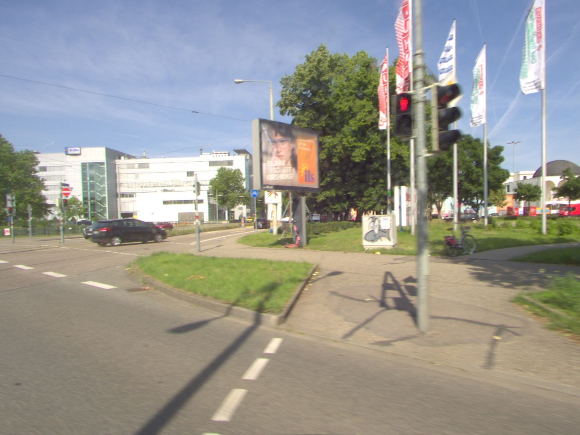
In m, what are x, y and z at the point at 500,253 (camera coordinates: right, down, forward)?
(7.22, 1.18, 11.77)

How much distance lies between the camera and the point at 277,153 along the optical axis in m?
15.5

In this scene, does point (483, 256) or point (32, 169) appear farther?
point (32, 169)

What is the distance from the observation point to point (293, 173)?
1611 cm

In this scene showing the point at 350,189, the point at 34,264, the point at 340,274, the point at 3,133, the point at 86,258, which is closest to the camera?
the point at 340,274

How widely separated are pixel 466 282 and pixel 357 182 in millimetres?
35096

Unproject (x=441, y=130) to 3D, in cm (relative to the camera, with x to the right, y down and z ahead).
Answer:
(191, -105, 437)

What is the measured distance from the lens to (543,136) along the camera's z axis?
54.1ft

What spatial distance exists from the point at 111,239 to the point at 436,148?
21324mm

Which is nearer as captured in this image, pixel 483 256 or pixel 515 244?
pixel 483 256

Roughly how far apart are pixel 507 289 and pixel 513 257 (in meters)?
4.86

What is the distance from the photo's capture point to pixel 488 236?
17824 millimetres

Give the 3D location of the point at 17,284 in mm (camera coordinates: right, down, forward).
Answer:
(-6753, 1614, 9258)

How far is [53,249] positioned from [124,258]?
325 inches

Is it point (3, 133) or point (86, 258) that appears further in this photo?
point (3, 133)

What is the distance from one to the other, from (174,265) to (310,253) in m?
5.39

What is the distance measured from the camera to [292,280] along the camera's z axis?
724cm

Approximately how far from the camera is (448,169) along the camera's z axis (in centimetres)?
3314

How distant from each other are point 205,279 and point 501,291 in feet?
19.9

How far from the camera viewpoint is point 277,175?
1548 cm

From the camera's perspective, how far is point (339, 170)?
5020cm

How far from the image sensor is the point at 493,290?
6.69 metres

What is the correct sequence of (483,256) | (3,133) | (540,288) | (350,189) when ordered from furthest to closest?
(3,133) > (350,189) > (483,256) > (540,288)
